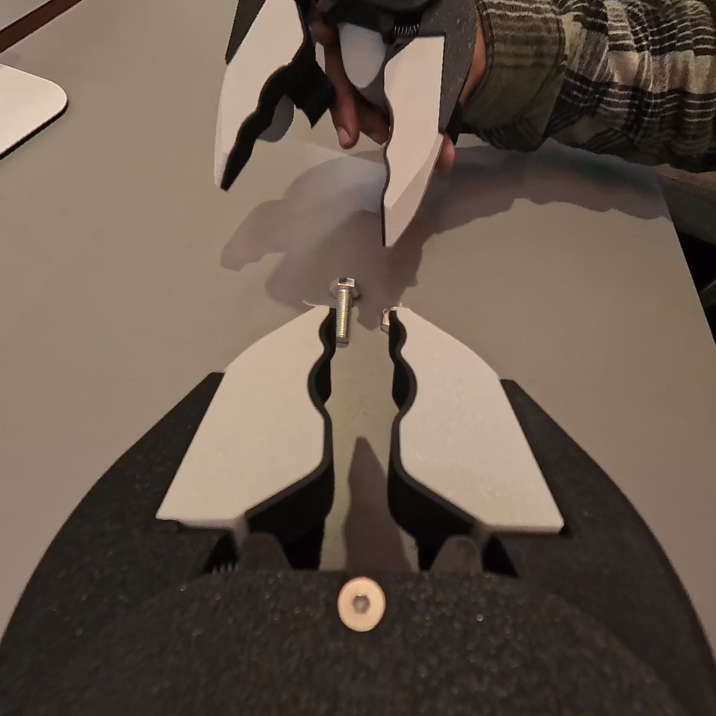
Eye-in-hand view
The point at (144, 1) and the point at (434, 287) differ in depth, and the closer of them is the point at (434, 287).
Relative to the camera, the point at (350, 457) sits at a depth of 19.6 centimeters.
Straight-line distance, the grey table near (106, 279) to the point at (25, 497): 11.6 centimeters.
Of the grey table near (106, 279) and the point at (120, 40), the one farther from the camera is the point at (120, 40).
The picture puts the point at (701, 676) at a depth of 4.8 centimeters.
The camera sees the point at (25, 497) at a depth of 16.8 centimeters.
